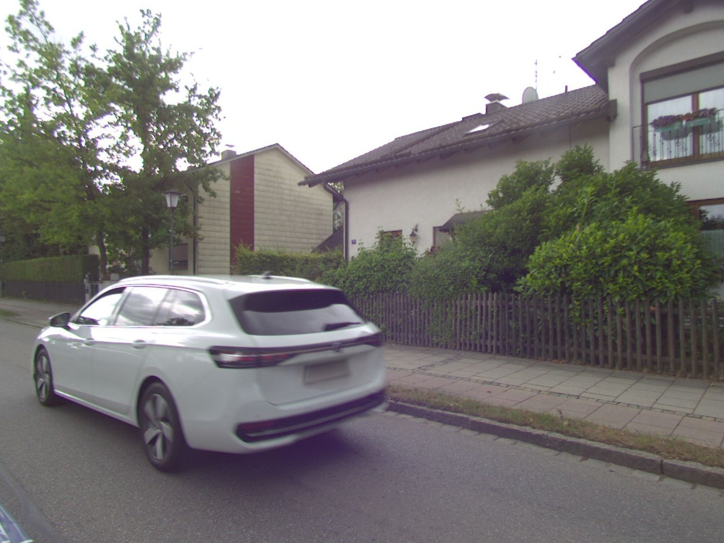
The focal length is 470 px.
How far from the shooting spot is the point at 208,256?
23915 mm

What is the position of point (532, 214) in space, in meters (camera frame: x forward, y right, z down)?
(8.40, 3.03, -0.98)

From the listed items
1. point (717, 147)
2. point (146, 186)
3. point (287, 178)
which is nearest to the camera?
point (717, 147)

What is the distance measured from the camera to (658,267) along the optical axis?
253 inches

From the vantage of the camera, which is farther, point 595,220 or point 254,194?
point 254,194

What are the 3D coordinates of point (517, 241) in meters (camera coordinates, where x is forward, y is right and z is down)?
(8.57, 2.81, -0.53)

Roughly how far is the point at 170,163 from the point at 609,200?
1744 centimetres

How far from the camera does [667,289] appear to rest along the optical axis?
6396 millimetres

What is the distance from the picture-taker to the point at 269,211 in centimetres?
2666

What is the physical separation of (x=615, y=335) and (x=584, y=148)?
12.8ft

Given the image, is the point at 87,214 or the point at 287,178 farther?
the point at 287,178

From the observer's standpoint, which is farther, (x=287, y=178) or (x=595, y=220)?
(x=287, y=178)

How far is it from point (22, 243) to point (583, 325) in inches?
1648

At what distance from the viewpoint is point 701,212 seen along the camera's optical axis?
944 centimetres

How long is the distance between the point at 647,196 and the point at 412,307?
6.61 metres

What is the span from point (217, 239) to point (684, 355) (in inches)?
832

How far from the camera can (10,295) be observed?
1205 inches

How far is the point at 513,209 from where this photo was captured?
8630mm

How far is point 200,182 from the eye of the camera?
2064 cm

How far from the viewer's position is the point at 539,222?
846 centimetres

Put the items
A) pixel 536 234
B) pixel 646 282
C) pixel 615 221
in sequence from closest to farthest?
pixel 646 282 → pixel 615 221 → pixel 536 234

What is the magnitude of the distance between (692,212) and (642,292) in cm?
272

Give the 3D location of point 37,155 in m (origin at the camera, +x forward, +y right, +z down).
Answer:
(19.25, -13.31, -4.61)
